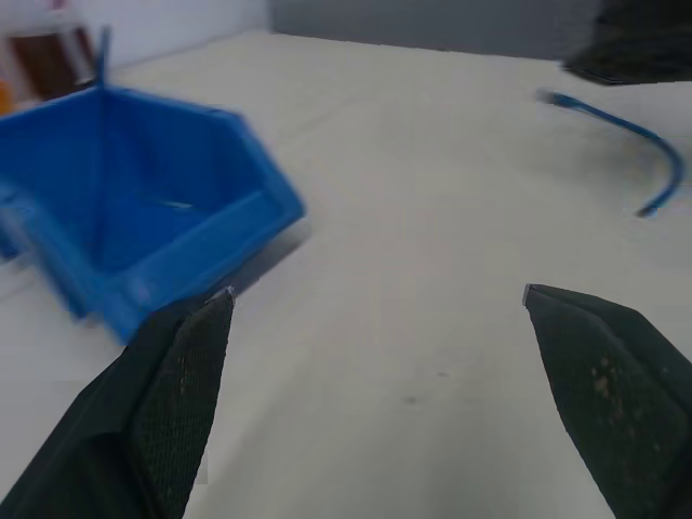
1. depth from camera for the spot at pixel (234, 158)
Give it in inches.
Approx. 10.1 in.
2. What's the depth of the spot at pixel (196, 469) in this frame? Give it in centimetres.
Approx. 7.8 cm.
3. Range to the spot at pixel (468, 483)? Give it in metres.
Approx. 0.121 m.
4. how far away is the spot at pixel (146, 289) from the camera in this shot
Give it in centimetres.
Approx. 18.6 cm.
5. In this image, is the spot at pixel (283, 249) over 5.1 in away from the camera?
Yep.
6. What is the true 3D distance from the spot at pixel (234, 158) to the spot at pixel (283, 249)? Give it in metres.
Approx. 0.063 m.
